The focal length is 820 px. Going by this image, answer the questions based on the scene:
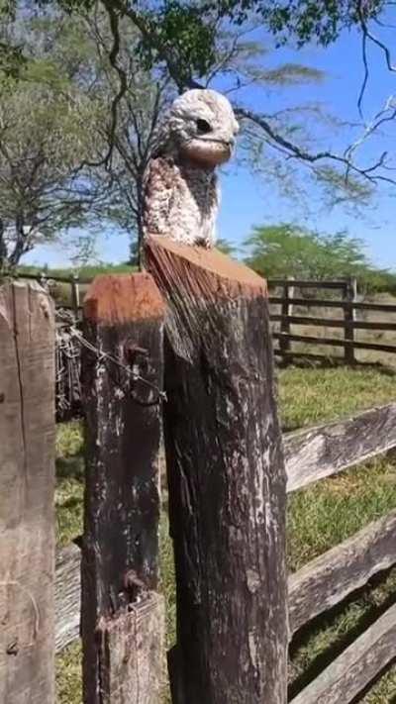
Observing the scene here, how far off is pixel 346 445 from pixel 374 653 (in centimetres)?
73

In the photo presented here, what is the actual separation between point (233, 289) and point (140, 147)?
1542cm

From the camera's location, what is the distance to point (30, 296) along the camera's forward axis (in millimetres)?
1141

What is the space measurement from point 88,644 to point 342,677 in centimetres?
142

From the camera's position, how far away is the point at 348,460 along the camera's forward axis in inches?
104

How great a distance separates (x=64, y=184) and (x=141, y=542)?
63.1 feet

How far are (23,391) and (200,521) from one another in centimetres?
52

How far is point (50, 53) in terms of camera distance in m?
17.5

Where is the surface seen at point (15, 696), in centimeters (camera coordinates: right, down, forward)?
(-26, 49, 116)

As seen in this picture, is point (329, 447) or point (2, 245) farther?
point (2, 245)

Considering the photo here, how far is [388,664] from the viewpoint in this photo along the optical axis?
306cm

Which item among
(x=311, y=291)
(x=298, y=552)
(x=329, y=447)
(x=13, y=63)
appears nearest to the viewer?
(x=329, y=447)

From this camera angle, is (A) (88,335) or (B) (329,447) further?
(B) (329,447)

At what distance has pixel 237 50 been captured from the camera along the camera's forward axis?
1493 cm

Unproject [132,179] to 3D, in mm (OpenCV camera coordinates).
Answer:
(-1502, -3931, 18750)

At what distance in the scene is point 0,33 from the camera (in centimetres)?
1414

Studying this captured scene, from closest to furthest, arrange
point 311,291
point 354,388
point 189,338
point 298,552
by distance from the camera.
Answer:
point 189,338
point 298,552
point 354,388
point 311,291

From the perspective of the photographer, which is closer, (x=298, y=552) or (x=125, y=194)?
(x=298, y=552)

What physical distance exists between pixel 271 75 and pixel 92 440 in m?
15.9

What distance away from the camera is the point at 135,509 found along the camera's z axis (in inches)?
53.3

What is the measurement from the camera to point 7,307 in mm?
1114

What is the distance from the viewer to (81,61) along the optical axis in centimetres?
1773

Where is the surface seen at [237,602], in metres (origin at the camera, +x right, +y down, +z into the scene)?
(0.07, 0.47, 1.54)
